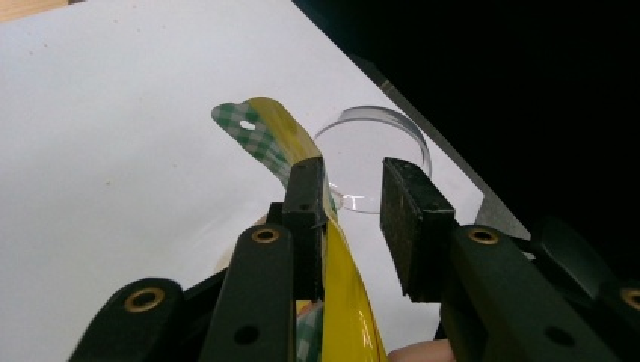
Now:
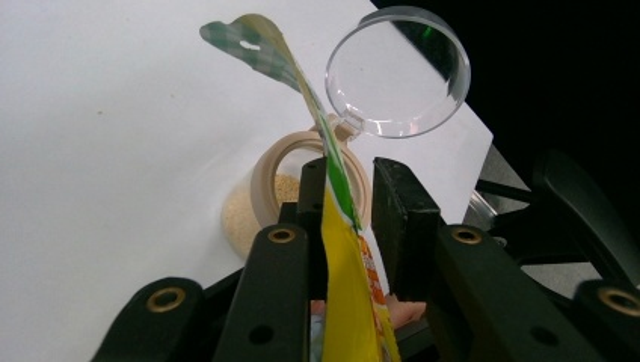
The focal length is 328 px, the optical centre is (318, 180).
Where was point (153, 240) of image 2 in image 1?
hidden
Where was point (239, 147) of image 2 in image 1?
[233, 212]
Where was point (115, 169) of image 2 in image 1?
[117, 236]
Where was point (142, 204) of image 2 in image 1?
[139, 268]
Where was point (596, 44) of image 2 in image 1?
[576, 110]
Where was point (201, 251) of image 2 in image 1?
hidden
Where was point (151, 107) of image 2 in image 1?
[155, 177]
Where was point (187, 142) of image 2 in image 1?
[186, 209]
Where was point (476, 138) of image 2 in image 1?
[466, 197]
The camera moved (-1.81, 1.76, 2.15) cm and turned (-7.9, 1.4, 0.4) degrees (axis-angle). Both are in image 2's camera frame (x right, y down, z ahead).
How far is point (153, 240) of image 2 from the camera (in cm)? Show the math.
Match in image 1: hidden, so can't triangulate
Depth ≈ 23.2 cm
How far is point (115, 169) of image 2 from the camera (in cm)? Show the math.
Match in image 1: (117, 236)
Lens distortion: small
Without the rotation = (117, 236) rotated by (7.9, -1.4, -0.4) degrees = (109, 192)
Shift in y = 192 − 169 = 23 px
Pixels from centre = 192 − 180 = 12 px
Depth = (focal length × move down − pixels from centre × move ahead) / shift = (328 × 1.76 − 12 × 2.15) / 23 = (577.28 − 25.8) / 23 = 551.48 / 23 = 24.0 cm
